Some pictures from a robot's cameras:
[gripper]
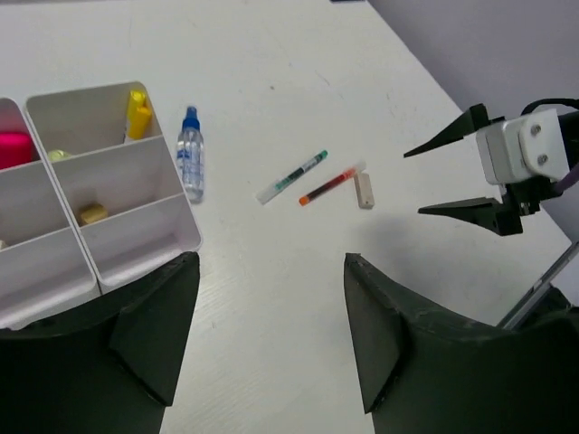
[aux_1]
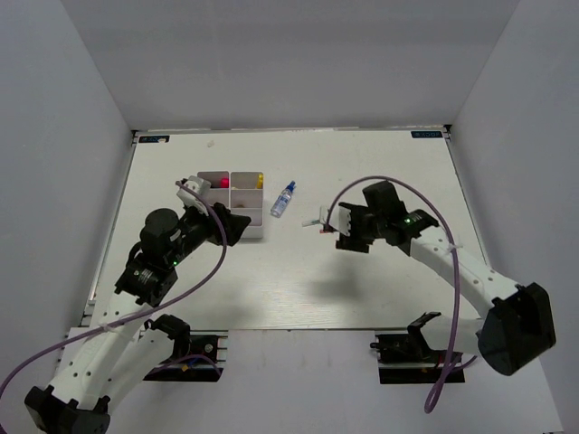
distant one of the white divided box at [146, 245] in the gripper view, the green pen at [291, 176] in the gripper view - the green pen
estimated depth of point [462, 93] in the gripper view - 76 centimetres
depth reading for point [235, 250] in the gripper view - 42 centimetres
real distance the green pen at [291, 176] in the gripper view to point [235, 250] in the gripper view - 13 centimetres
